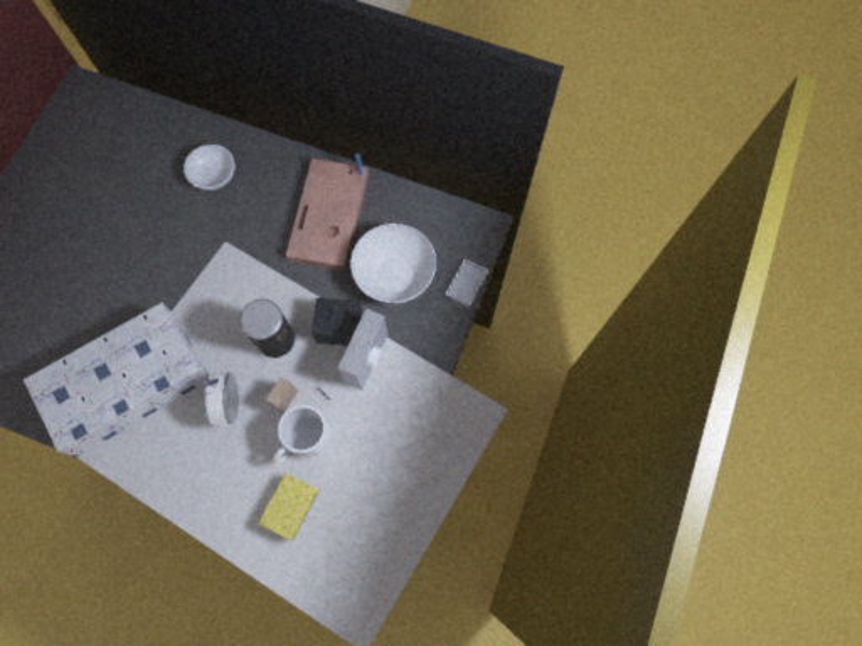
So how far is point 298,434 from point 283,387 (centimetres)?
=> 8.7 cm
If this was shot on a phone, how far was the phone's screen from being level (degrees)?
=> 18°
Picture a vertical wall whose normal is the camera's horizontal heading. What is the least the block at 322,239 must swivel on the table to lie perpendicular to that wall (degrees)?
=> 9°
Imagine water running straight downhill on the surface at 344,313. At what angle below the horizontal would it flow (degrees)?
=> 0°
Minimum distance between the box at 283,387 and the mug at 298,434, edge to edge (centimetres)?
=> 2.2 cm
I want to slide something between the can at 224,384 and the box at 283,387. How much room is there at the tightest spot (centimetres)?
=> 5.5 cm
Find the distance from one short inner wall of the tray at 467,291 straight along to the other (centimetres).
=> 7.0 cm
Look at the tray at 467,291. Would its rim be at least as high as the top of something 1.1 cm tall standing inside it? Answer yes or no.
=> no
